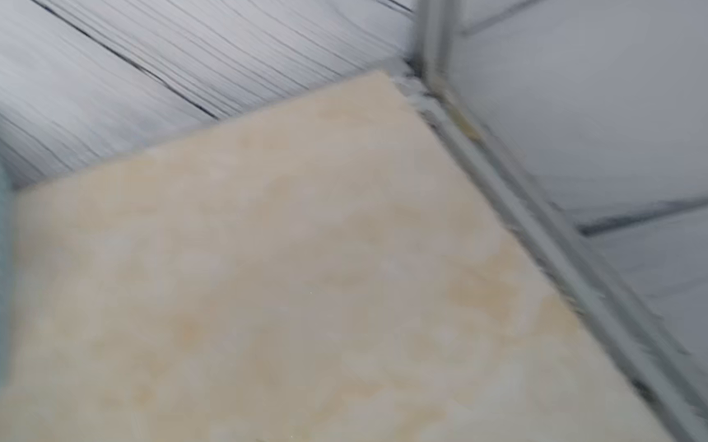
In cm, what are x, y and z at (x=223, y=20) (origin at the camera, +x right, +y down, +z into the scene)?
(-10.2, -14.6, 41.3)

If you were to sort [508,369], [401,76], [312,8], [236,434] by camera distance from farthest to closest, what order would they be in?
[401,76] > [312,8] > [508,369] > [236,434]

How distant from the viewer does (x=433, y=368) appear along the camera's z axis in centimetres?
34.9

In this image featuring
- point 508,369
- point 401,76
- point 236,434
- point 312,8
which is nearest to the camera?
point 236,434

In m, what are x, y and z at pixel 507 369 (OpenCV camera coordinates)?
(0.079, 0.076, 0.352)

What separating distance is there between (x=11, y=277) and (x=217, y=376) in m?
0.17

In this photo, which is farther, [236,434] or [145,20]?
[145,20]

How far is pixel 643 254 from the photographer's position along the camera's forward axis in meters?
0.41

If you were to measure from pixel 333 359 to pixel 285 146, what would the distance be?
17.0cm

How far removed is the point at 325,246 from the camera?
0.39 meters

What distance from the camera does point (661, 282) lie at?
400 mm

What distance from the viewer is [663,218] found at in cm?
39.7

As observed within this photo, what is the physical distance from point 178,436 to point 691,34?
0.35 meters

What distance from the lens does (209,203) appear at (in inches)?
16.14

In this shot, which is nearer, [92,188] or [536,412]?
[536,412]

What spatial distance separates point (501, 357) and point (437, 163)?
0.14m

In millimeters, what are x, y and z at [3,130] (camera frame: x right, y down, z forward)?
(-284, -67, 393)

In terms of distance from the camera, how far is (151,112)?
435 millimetres

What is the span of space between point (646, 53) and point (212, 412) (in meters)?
0.32

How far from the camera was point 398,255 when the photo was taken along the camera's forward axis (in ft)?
1.28

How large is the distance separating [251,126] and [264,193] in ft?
0.22

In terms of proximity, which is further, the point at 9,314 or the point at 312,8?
the point at 312,8

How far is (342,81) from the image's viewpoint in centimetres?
48.8
